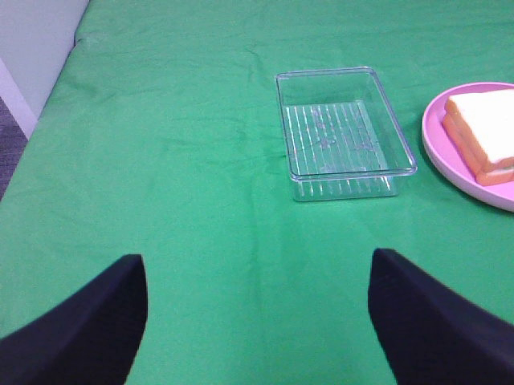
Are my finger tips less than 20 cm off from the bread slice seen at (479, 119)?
No.
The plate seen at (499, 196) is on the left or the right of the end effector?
right
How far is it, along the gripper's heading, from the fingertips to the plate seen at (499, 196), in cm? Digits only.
27.0
